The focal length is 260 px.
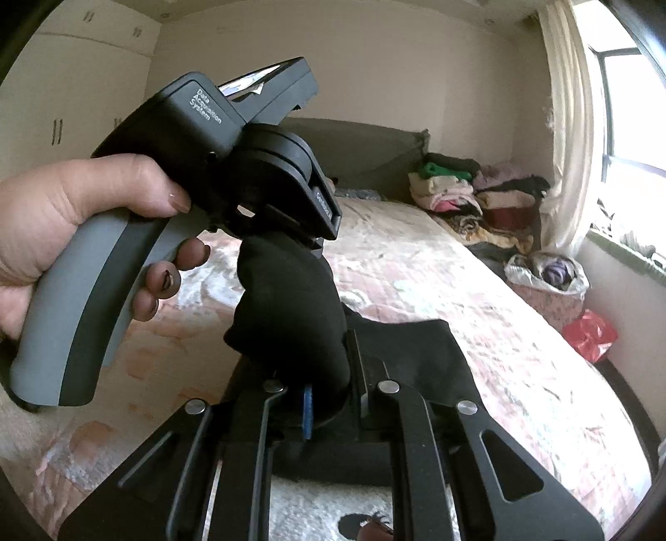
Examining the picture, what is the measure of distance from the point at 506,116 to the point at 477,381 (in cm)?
271.0

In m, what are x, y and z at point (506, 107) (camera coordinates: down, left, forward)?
(-1.638, -1.741, 1.673)

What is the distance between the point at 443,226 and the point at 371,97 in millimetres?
1330

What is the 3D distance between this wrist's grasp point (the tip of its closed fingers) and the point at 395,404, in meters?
0.066

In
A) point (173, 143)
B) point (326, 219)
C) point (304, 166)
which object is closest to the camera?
point (173, 143)

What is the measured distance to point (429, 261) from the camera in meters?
0.674

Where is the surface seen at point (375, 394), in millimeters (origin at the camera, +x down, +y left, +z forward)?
(38, -14, 72)

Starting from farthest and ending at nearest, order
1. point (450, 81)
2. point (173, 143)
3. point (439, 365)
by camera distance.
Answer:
1. point (450, 81)
2. point (439, 365)
3. point (173, 143)

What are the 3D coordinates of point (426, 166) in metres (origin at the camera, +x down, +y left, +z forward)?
(-0.698, -0.627, 1.488)

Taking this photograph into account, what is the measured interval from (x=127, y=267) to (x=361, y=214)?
1.129 metres

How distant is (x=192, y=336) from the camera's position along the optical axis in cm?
28.4

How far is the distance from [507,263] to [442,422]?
5.208ft

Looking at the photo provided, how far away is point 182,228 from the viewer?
10.2 centimetres

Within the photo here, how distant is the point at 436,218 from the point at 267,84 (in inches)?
60.57

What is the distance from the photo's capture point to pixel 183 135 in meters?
0.066

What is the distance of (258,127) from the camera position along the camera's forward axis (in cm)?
9.2

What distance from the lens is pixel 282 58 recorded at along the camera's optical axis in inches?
66.46

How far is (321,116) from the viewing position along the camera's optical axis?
1879mm

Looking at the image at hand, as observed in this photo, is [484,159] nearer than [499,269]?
No

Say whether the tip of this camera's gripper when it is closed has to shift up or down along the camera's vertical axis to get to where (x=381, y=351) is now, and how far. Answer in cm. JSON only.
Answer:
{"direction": "down", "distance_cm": 5.6}

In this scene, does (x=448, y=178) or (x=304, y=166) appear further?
(x=448, y=178)

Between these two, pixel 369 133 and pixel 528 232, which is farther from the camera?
pixel 369 133

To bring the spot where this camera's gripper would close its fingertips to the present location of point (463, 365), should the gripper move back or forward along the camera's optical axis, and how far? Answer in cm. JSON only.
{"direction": "forward", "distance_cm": 12.1}

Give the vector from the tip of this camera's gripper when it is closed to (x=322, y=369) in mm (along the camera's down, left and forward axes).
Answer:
(-3, 4, -44)

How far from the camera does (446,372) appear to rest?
9.65 inches

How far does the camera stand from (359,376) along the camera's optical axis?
3.24 inches

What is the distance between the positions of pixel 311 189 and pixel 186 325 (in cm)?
27.9
